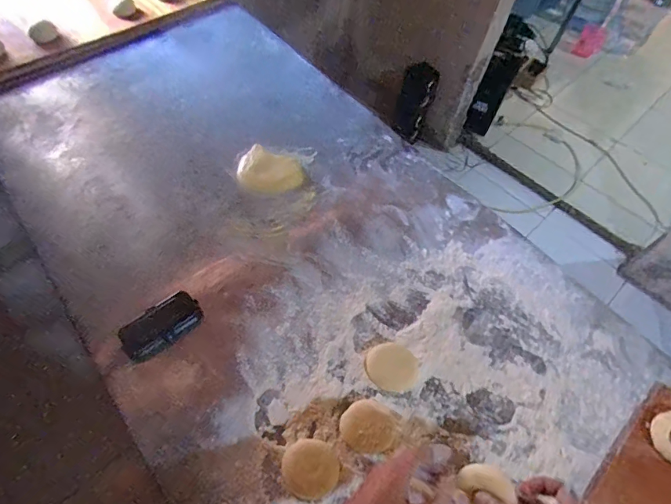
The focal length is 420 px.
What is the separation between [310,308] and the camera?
24.44 inches

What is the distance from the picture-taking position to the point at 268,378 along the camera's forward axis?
0.563 meters

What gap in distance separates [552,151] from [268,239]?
2.138 meters

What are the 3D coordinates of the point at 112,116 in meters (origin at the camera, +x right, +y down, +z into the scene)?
(-0.461, -0.279, 0.840)

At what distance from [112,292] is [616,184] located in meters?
2.374

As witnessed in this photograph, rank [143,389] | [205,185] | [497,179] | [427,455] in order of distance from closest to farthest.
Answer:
[427,455], [143,389], [205,185], [497,179]

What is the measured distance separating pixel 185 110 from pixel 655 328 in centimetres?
201.5

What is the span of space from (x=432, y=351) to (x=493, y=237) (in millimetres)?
248

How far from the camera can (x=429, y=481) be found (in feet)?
1.545

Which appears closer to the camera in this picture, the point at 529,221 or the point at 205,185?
the point at 205,185

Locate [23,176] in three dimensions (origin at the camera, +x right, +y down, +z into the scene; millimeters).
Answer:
(-582, -141, 750)

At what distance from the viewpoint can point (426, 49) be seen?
2018 mm

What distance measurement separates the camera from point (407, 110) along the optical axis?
7.174 feet

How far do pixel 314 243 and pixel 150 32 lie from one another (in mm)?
775

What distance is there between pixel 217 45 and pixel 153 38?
0.168m

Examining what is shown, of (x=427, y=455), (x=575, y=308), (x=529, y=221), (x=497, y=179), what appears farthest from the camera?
(x=497, y=179)

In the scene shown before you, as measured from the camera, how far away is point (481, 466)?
455 millimetres

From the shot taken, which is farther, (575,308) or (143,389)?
(575,308)

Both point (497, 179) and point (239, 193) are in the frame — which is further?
point (497, 179)

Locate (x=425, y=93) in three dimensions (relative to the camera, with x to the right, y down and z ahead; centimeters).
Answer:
(44.9, -79.3, 212.3)

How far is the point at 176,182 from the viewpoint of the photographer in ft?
2.385

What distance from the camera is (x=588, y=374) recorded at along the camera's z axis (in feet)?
2.008

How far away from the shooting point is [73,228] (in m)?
0.678
